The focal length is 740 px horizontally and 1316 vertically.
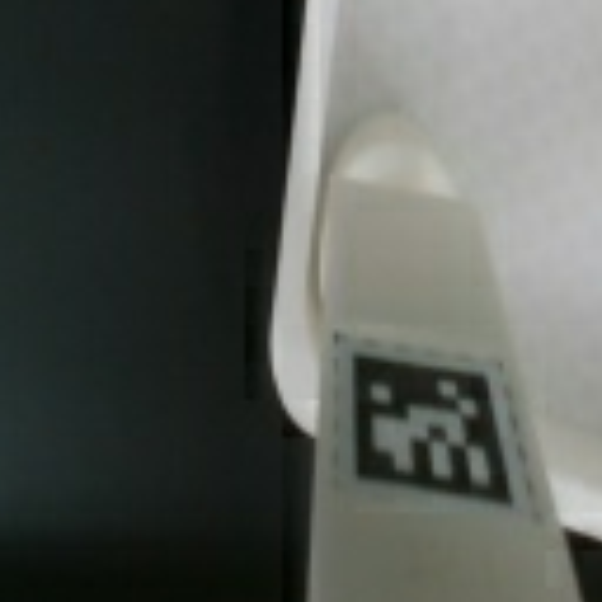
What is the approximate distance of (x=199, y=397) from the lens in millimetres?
202

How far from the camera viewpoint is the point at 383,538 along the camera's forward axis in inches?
3.66

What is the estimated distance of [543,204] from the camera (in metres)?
0.185

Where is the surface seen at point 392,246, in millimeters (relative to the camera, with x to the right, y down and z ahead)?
(17, -6, 138)

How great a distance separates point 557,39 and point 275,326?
0.262ft

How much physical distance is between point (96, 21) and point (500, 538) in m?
0.133

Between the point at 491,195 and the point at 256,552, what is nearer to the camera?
the point at 491,195

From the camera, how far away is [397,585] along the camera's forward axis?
0.290 feet

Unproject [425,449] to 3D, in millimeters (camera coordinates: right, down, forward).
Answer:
(18, 12, 104)

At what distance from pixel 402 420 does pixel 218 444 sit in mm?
104

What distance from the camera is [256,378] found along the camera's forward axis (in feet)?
0.659

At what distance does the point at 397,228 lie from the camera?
0.143 m

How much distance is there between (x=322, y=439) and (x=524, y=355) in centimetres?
10.4

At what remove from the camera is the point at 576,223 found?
7.31 inches

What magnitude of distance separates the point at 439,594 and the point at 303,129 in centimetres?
8.7

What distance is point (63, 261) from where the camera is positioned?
0.199 meters

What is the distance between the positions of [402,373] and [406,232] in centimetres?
3.2

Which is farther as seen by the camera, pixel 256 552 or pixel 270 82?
pixel 256 552

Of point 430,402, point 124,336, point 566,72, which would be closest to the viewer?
point 430,402

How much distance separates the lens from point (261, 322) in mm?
198

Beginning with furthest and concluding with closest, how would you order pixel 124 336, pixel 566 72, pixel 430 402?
pixel 124 336, pixel 566 72, pixel 430 402

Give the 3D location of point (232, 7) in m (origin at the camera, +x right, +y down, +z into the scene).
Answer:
(-0.016, -0.040, 0.186)
